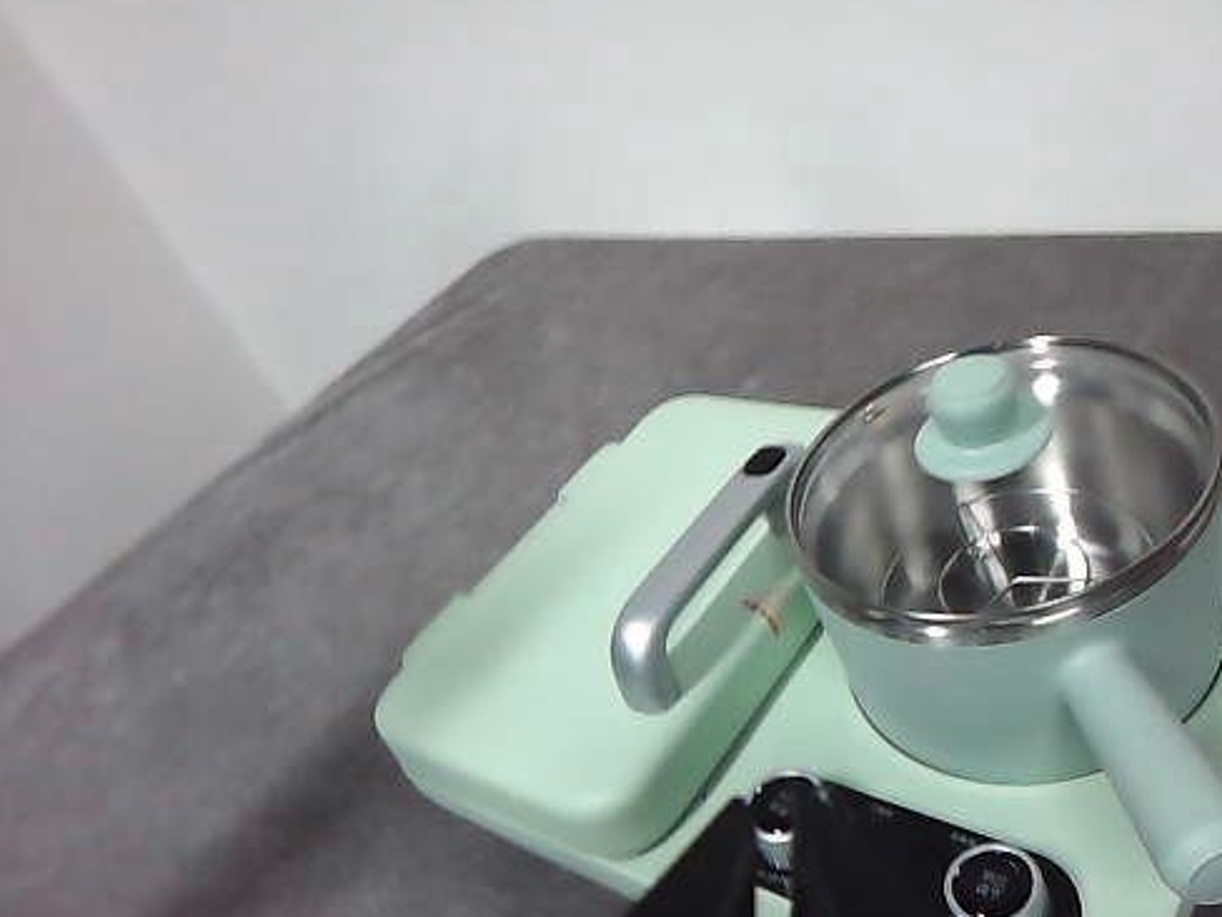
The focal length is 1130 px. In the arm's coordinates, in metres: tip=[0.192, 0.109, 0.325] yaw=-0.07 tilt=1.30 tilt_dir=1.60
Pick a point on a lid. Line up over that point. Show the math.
Lid: at (1012, 484)
Spot straight below the gripper: below the picture
Gap right in the picture ≈ 0.040 m
Gap up in the picture ≈ 0.269 m
Picture right, in the arm's axes = (cos(yaw), sin(yaw)) = (cos(-0.07), sin(-0.07)) = (0.998, -0.070)
Picture up, in the arm's axes = (-sin(yaw), cos(yaw)) = (0.070, 0.998)
Move = gap right · picture right + gap up · picture up = 0.040 · (0.998, -0.070) + 0.269 · (0.070, 0.998) = (0.059, 0.266) m
Target = tip + move = (0.192, 0.109) + (0.059, 0.266) = (0.251, 0.375) m
Distance to move = √(0.059² + 0.266²) = 0.272 m
Lined up before the move (within 0.02 m)? 0.272 ≥ 0.02, so no
